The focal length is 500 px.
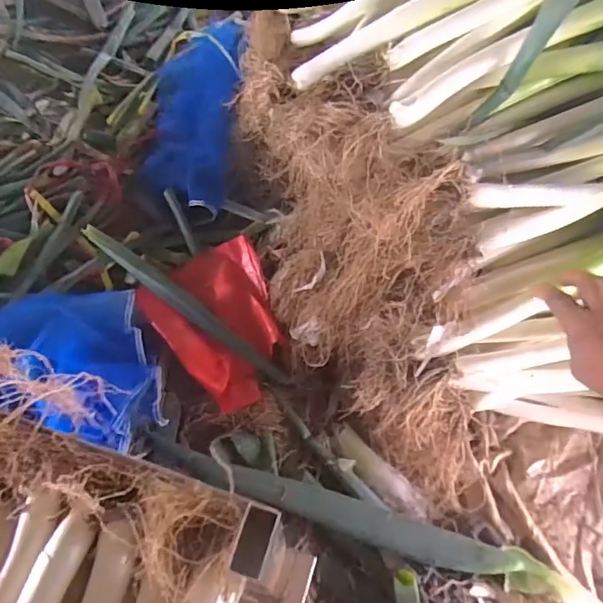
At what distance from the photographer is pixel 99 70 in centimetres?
98.6

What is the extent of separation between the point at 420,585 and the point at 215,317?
42.6 centimetres

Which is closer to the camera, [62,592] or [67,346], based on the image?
[62,592]

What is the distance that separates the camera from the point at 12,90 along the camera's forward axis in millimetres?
1006

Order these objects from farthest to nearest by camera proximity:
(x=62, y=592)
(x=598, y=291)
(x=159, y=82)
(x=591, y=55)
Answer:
(x=159, y=82) > (x=591, y=55) > (x=598, y=291) > (x=62, y=592)

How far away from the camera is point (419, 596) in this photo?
0.502 metres

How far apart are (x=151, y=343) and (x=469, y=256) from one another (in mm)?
458

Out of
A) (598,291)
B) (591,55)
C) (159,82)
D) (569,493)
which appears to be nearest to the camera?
(598,291)

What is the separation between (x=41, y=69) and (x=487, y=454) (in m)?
1.101

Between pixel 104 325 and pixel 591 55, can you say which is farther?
pixel 104 325

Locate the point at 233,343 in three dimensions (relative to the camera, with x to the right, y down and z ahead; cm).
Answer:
(-9.7, 6.1, 70.8)

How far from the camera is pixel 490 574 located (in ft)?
1.770

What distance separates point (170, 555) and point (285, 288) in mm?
404

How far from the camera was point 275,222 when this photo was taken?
0.773m

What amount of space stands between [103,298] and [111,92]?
19.60 inches

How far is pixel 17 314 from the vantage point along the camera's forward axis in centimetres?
68.4

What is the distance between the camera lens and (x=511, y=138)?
56.8cm

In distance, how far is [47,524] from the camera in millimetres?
364

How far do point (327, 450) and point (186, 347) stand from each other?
24.1 cm

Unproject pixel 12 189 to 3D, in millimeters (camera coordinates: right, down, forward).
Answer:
(-500, -194, 858)

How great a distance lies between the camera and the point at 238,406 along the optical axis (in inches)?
26.16

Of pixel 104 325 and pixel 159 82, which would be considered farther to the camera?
pixel 159 82

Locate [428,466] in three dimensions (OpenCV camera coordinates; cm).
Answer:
(15.9, 20.8, 62.4)
